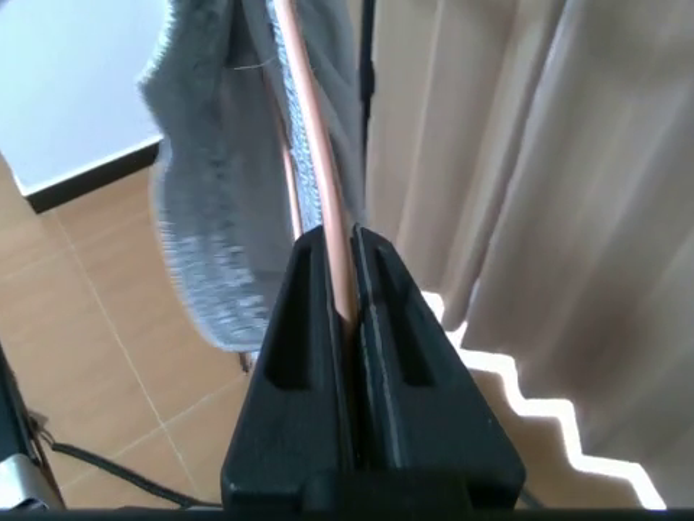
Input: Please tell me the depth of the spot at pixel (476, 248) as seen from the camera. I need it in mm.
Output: ~1062 mm.
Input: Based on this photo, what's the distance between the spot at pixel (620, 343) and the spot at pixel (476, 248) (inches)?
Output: ~12.8 in.
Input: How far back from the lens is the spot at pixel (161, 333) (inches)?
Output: ~56.3 in.
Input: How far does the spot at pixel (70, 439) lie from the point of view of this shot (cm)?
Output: ~121.5 cm.
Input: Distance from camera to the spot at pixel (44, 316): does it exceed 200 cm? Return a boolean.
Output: False
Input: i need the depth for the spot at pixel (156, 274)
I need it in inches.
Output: ~62.3 in.
